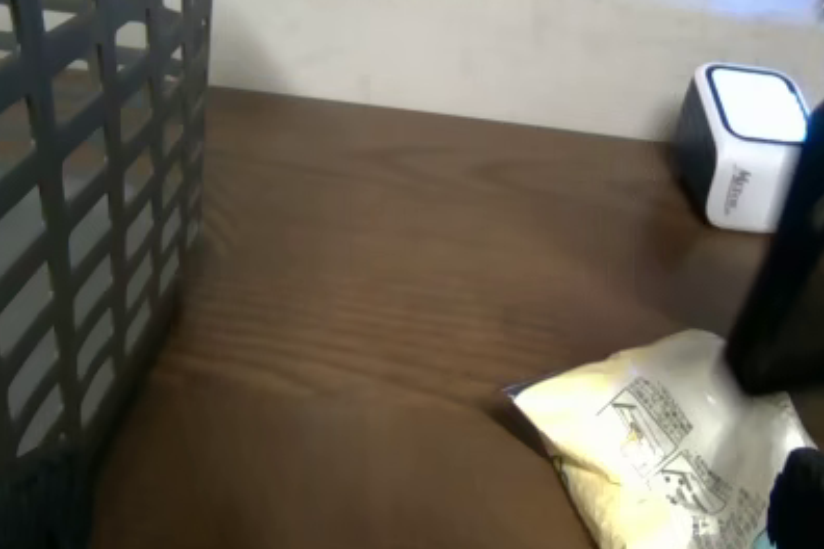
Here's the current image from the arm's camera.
In the gripper's forward direction, the gap from the tips to the white printed packet at pixel x=671, y=448 measures 5 inches.
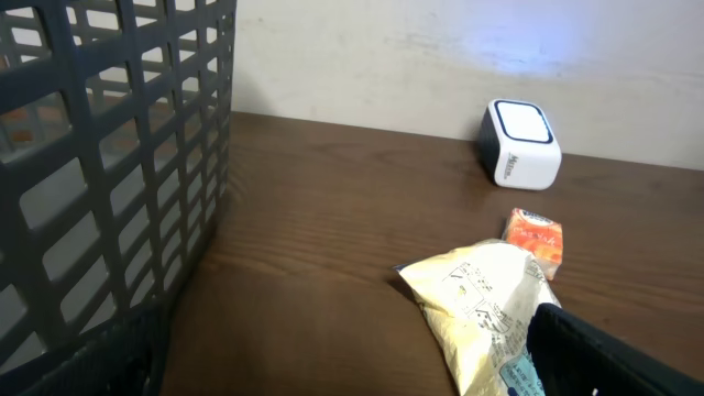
In the gripper's forward direction, the gap from the tips to the white printed packet at pixel x=480, y=287 measures 5 inches.
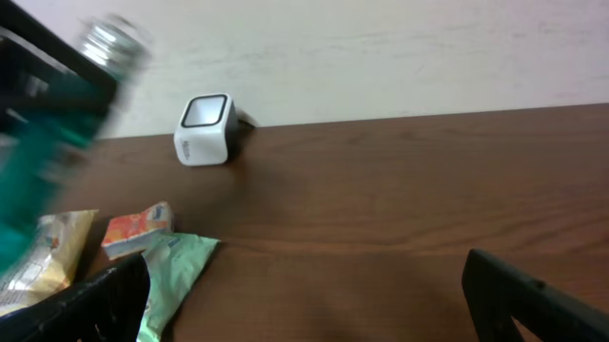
In the gripper's forward direction, the gap from the tips to the pale green packet at pixel x=176, y=256 measures 7 inches.
